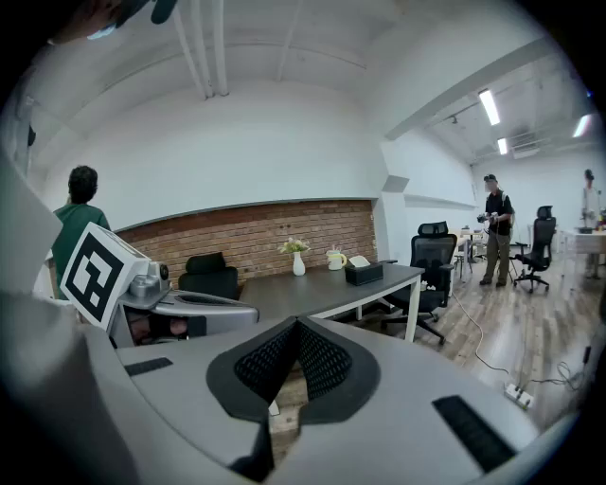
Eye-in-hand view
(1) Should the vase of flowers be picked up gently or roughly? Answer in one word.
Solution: Gently
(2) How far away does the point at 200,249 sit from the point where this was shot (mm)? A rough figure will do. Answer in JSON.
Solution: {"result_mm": 1144}
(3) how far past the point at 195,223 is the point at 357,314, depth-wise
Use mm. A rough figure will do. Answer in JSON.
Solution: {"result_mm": 440}
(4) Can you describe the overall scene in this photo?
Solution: This is a bright, white-walled office-like room with a section of brick wall, dark desks and black office chairs. Two people are standing in the room, one on the left and one further back on the right. Grey gripper parts fill the foreground.
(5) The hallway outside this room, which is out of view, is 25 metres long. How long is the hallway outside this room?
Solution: The hallway is 25 metres long.
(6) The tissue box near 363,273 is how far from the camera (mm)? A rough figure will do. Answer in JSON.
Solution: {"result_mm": 770}
